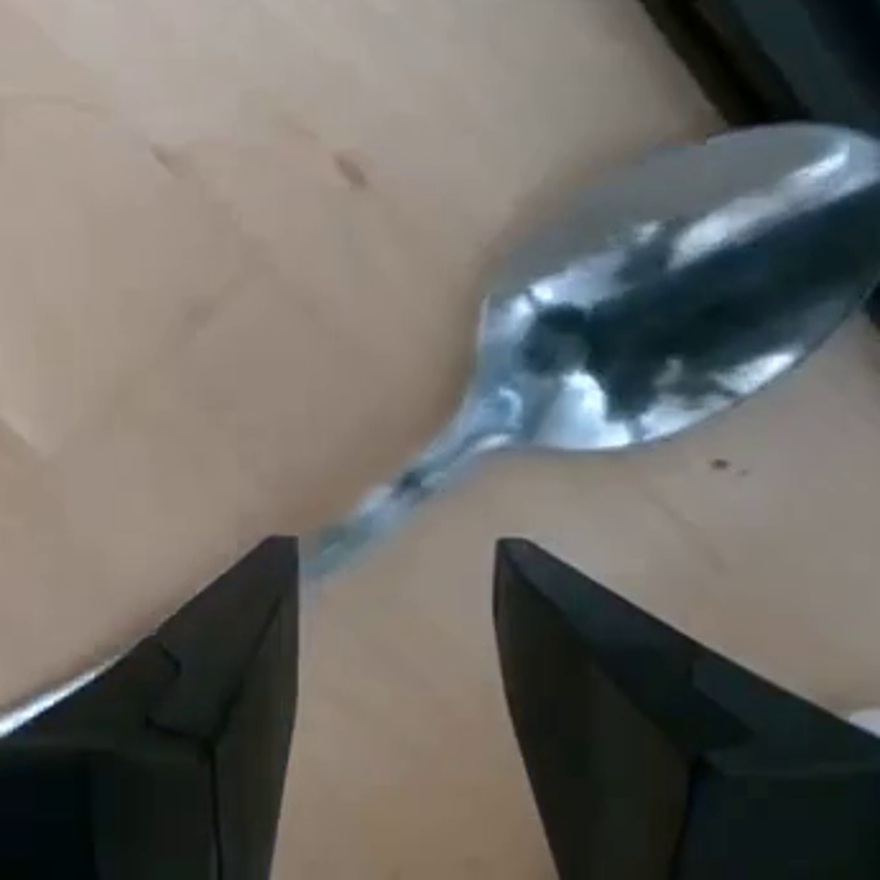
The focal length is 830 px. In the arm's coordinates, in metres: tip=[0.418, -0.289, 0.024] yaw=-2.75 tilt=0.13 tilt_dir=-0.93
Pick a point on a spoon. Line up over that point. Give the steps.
Spoon: at (664, 307)
Spot straight below the gripper: (395, 521)
Error right in the picture: about 0.033 m
Error up in the picture: about 0.034 m
Picture right, in the arm's axes = (cos(yaw), sin(yaw)) = (cos(-2.75), sin(-2.75)) = (-0.924, -0.382)
Picture up, in the arm's axes = (-sin(yaw), cos(yaw)) = (0.382, -0.924)
Move = error right * picture right + error up * picture up = 0.033 * (-0.924, -0.382) + 0.034 * (0.382, -0.924) = (-0.018, -0.044) m
Target = tip + move = (0.418, -0.289) + (-0.018, -0.044) = (0.400, -0.333) m
Length of the move = sqrt((-0.018)^2 + (-0.044)^2) = 0.048 m
Lined up before the move (within 0.02 m)? 0.048 >= 0.02, so no
